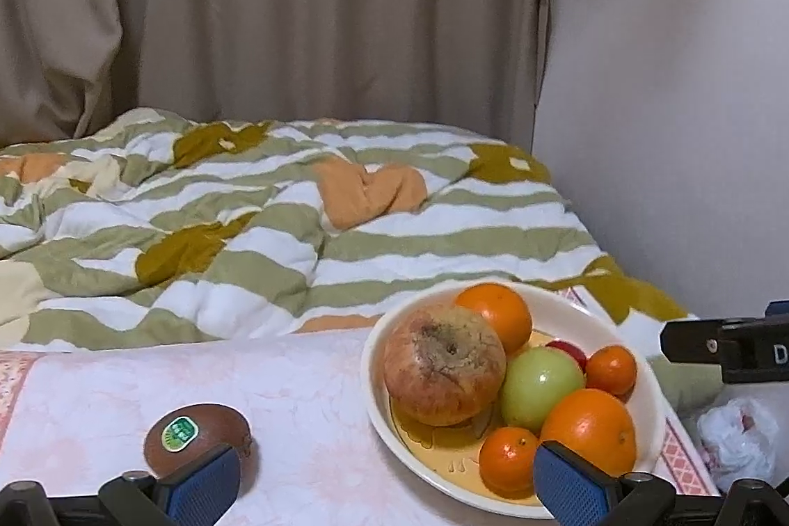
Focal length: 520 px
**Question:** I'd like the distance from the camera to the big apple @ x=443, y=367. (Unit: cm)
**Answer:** That's 27.8 cm.

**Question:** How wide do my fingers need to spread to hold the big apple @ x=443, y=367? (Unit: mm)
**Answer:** The big apple @ x=443, y=367: about 70 mm.

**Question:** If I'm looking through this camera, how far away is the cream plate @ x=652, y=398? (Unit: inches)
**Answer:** 12.2 in or so.

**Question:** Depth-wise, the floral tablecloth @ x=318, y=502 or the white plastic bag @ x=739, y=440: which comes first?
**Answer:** The floral tablecloth is closest.

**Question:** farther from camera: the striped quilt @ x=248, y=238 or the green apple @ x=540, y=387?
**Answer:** The striped quilt is more distant.

